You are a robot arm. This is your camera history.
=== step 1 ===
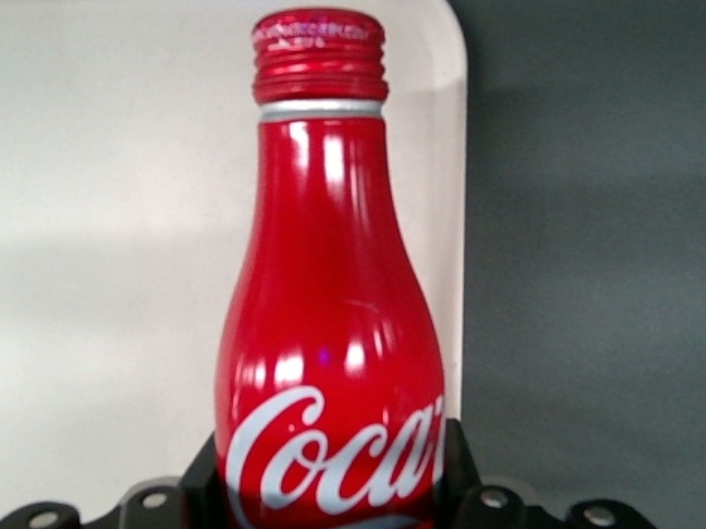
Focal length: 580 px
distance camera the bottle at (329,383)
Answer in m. Depth: 0.103 m.
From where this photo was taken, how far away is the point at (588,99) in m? Looks like 0.191 m.
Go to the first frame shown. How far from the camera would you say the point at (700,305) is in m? Roughly 0.199 m.
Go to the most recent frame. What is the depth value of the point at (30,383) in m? About 0.221 m from the camera.
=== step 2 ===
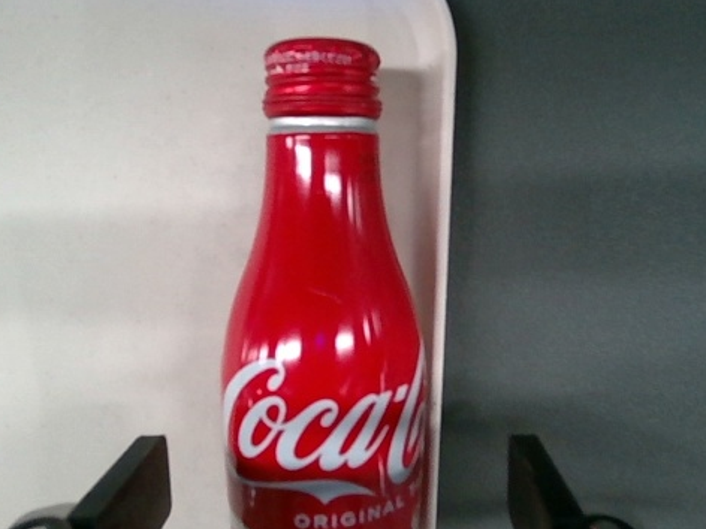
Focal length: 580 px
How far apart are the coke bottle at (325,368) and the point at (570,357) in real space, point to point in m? I'd say 0.087 m.
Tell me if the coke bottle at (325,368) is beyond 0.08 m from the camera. yes
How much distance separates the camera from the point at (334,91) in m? Somewhere near 0.131 m.
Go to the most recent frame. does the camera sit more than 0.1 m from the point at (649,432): yes
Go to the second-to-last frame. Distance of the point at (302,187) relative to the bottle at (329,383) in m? Somewhere around 0.036 m.
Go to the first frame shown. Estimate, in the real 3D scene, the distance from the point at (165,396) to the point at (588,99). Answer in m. Close to 0.185 m.
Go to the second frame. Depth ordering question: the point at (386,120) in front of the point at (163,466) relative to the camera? no
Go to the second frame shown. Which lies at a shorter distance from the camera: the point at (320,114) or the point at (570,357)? The point at (320,114) is the nearer one.
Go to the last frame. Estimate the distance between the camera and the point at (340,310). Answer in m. Its depth is about 0.134 m.
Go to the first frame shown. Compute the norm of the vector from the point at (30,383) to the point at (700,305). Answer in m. The distance is about 0.247 m.
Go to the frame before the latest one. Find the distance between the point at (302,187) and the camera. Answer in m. That's 0.107 m.
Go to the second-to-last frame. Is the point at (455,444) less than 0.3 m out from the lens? yes
